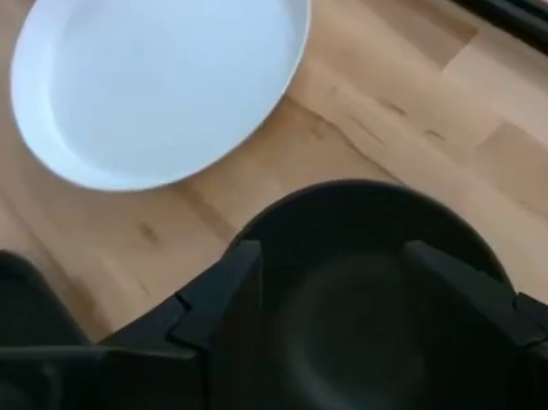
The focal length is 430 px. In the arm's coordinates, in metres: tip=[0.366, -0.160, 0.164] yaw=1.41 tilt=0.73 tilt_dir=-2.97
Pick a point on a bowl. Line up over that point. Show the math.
Bowl: at (364, 311)
Going straight down, the gripper lands at: (393, 303)
Error right in the image ≈ -0.018 m
Error up in the image ≈ -0.004 m
Image right, in the arm's axes = (cos(yaw), sin(yaw)) = (cos(1.41), sin(1.41)) = (0.160, 0.987)
Image up, in the arm's axes = (-sin(yaw), cos(yaw)) = (-0.987, 0.160)
Move = error right × image right + error up × image up = -0.018 × (0.160, 0.987) + (-0.004) × (-0.987, 0.160) = (0.001, -0.018) m
Target = tip + move = (0.366, -0.160) + (0.001, -0.018) = (0.367, -0.178) m
Length of the move = √(0.001² + (-0.018)²) = 0.018 m
Lined up before moving (within 0.02 m)? 0.018 < 0.02, so yes
